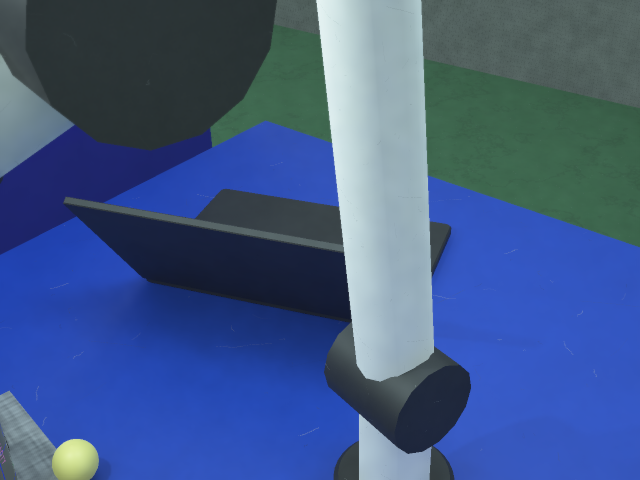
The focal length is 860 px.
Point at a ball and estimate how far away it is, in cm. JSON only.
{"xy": [75, 460], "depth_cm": 74.1}
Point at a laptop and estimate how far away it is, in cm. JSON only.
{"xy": [241, 250], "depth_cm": 82.6}
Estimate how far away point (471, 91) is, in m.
3.50
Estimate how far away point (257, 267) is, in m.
0.86
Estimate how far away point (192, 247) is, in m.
0.86
